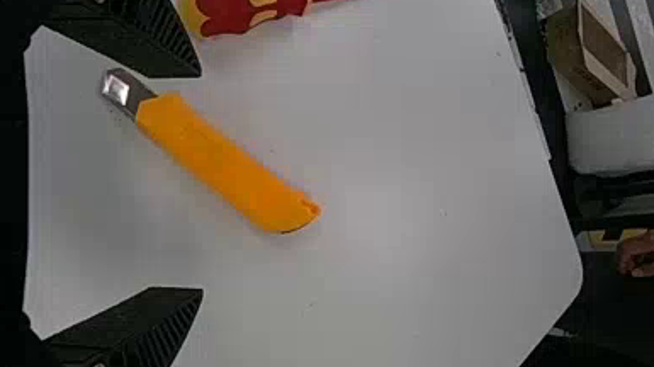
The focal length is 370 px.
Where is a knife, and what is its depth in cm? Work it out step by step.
Pixel: (226, 163)
Edges: (106, 71), (302, 227)
Size in pixels = sqrt((302 - 106)^2 + (227 - 71)^2) = 251 px
Real size ≈ 14.8 cm
Depth = focal length * real size / size in pixels = 370 * 14.8 / 251 = 21.8 cm
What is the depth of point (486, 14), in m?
0.452
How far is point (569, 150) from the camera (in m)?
2.081
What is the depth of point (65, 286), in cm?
18.8
